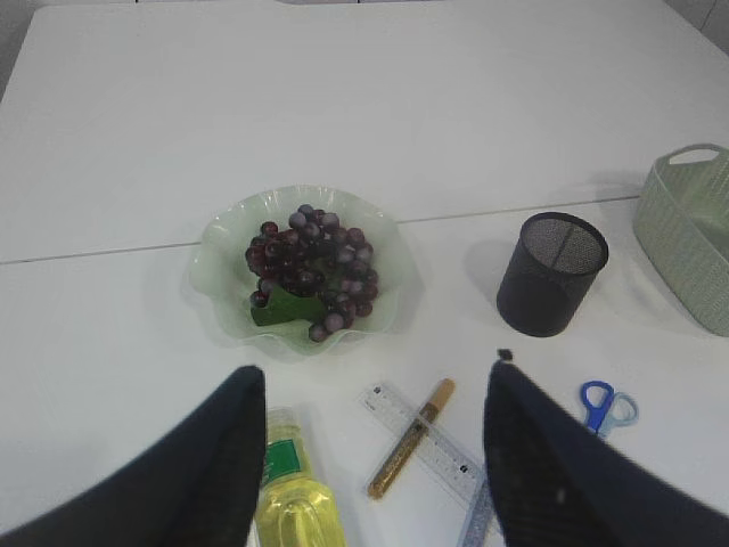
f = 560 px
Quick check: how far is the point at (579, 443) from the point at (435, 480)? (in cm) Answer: 42.6
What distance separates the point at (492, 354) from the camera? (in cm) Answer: 56.5
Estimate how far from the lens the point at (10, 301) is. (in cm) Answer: 57.2
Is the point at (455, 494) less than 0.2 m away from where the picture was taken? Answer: No.
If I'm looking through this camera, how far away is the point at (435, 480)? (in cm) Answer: 47.8
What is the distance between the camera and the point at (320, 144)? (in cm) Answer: 77.2
